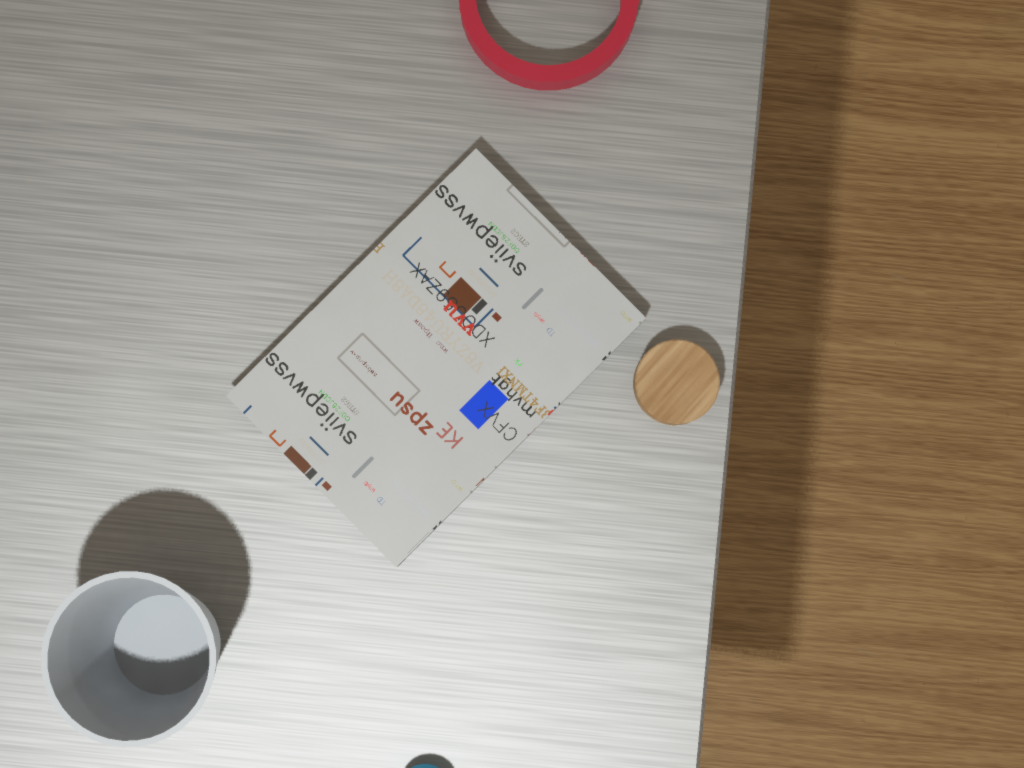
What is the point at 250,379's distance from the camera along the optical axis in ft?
3.629

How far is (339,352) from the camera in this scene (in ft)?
3.632

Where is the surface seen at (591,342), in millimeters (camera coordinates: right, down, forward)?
(41, -21, 1107)

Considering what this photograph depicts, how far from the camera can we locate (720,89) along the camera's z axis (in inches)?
44.63

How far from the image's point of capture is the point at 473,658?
43.97 inches

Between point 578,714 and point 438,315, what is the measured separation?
0.717 feet

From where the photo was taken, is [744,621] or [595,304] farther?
[744,621]

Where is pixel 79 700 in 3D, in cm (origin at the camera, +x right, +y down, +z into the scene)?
(-20.7, 15.2, 103.4)

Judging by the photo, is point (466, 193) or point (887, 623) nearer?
point (466, 193)

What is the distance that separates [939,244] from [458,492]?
0.803m

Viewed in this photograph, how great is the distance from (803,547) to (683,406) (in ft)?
2.296

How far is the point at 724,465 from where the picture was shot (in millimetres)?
1123

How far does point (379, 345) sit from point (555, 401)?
9.5 centimetres

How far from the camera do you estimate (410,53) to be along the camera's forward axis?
44.66 inches

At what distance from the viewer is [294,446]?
1104 millimetres

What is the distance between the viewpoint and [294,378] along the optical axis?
1106 millimetres

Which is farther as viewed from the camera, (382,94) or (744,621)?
(744,621)

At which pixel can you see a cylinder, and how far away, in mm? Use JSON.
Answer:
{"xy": [676, 382], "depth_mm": 1103}
